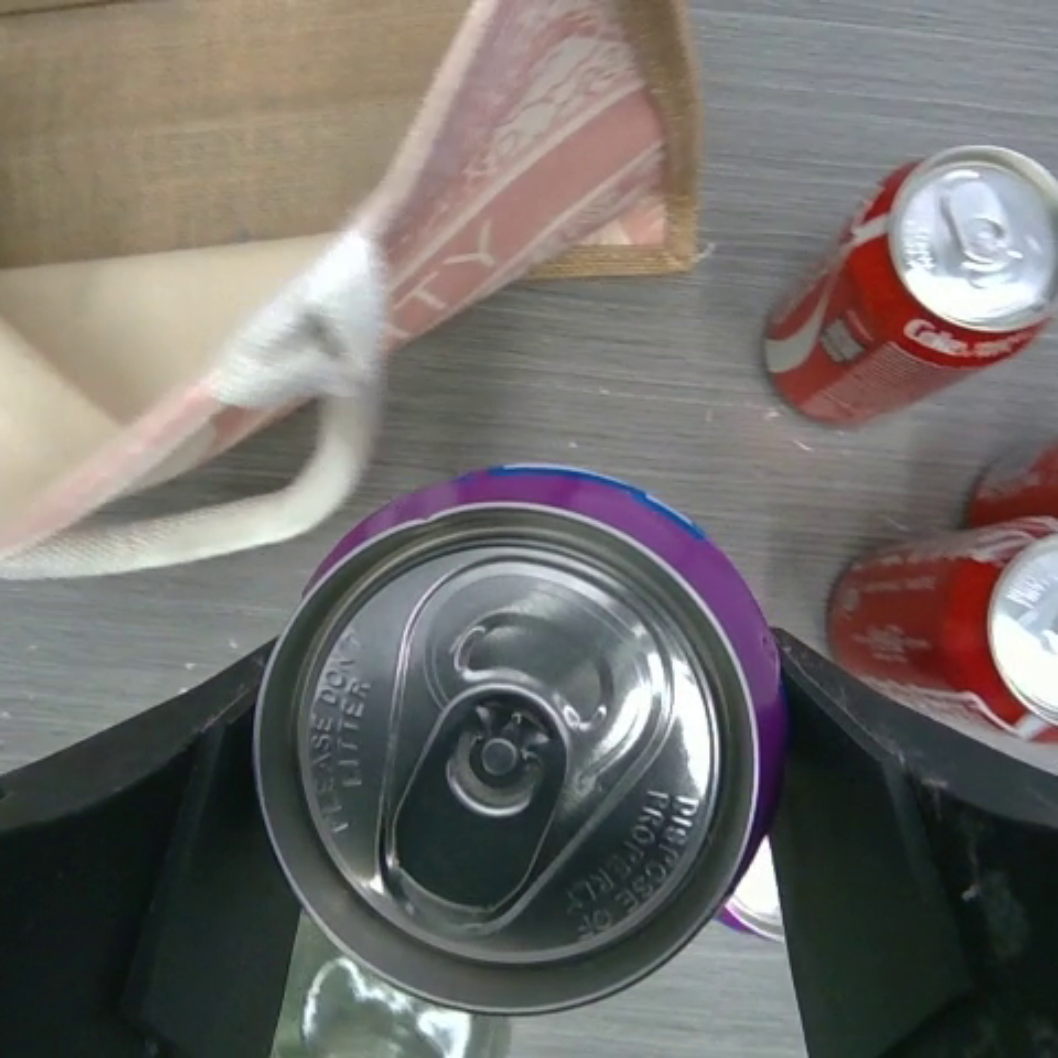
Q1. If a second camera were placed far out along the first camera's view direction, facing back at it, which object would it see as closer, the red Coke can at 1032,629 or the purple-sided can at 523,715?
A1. The red Coke can

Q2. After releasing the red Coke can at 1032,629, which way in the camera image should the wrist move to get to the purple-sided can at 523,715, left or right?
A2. Left

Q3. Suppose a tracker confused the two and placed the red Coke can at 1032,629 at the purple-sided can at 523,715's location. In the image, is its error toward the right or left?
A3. Left

